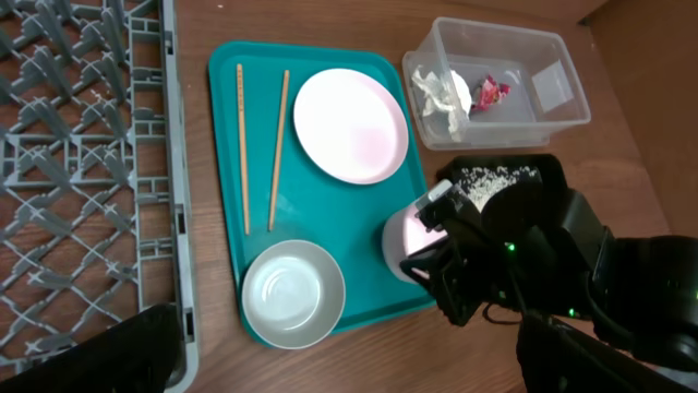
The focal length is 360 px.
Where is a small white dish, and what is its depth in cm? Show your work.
Pixel: (350, 121)
Edges: (306, 81), (395, 170)
Size in pixels = sqrt((395 - 306)^2 + (170 - 81)^2) = 126 px
Physical size ≈ 18.5 cm
Depth = focal length * physical size / size in pixels = 360 * 18.5 / 126 = 52.9 cm
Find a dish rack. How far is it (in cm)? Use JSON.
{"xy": [98, 261], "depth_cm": 36.8}
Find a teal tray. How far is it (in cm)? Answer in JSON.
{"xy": [333, 213], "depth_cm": 49.9}
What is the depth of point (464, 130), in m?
0.540
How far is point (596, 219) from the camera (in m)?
0.258
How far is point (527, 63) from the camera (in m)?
0.735
